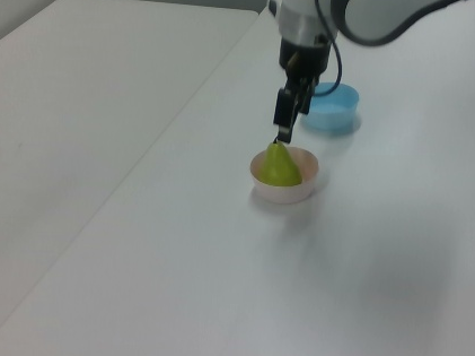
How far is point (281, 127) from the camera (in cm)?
105.9
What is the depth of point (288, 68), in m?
1.019
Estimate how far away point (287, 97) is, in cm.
100.9
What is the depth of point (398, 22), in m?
0.840
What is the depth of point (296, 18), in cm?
95.9
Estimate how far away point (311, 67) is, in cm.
100.9
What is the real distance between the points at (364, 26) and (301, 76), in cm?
18.7
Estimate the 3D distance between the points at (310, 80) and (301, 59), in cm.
7.3
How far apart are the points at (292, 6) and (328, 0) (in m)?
0.050
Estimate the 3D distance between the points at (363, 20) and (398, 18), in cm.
4.2
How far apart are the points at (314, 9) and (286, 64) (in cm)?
10.5
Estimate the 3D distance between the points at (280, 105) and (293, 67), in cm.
6.0
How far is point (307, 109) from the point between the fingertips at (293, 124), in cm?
4.5
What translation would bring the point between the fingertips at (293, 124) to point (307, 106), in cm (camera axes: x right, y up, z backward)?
2.4, 3.1, -2.3
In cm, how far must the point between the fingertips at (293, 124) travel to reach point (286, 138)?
5.8
